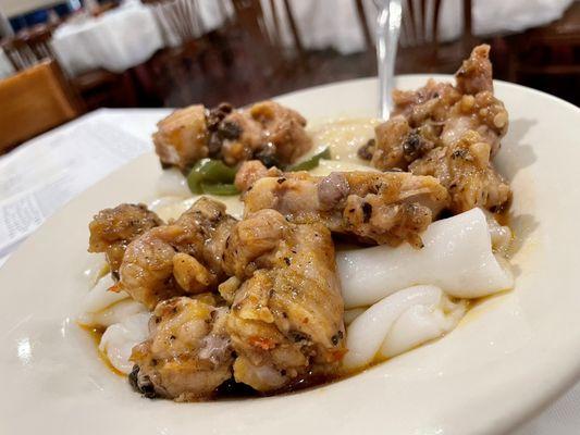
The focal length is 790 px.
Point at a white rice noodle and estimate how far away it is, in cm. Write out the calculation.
Location: (430, 263)
Endpoints: (341, 278), (493, 255)
Size in pixels = √((493 − 341)² + (278 − 255)²) = 154 px
Physical size ≈ 5.5 cm
Depth = focal length × physical size / size in pixels = 790 × 5.5 / 154 = 28.2 cm
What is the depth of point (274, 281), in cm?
27.1
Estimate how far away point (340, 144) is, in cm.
40.2
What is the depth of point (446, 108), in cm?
34.9
